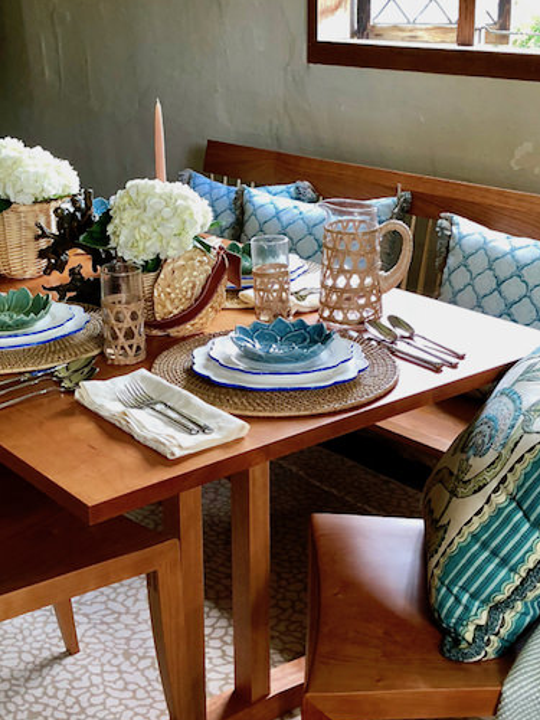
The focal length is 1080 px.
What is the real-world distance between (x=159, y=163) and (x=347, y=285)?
0.44 meters

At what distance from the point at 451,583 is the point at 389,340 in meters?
0.62

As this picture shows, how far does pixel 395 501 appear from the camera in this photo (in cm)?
311

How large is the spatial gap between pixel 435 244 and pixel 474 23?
24.8 inches

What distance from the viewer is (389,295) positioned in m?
2.41

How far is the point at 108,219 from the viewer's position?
6.69 feet

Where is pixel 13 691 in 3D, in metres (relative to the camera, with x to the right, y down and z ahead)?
(-0.54, 0.70, 2.31)

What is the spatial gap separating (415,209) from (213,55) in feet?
3.76

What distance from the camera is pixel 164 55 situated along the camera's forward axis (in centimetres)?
401

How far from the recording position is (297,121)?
3.55 m

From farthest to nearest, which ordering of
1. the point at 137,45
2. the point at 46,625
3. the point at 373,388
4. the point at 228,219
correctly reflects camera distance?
the point at 137,45 → the point at 228,219 → the point at 46,625 → the point at 373,388

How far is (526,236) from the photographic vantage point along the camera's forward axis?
2.80 m

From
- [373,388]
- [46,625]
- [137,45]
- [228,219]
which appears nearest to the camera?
[373,388]

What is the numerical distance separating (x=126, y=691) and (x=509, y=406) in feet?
3.70

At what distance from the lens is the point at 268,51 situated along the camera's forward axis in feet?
11.8

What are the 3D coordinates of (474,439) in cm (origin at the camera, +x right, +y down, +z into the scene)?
(32, 12, 168)

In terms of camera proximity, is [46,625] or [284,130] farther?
[284,130]

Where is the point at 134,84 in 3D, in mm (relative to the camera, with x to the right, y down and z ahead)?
(-532, -1083, 4191)

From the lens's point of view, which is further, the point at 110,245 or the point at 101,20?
the point at 101,20

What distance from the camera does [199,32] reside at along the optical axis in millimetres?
3825

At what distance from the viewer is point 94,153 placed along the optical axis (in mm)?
4513

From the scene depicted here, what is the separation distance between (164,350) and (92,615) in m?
0.87
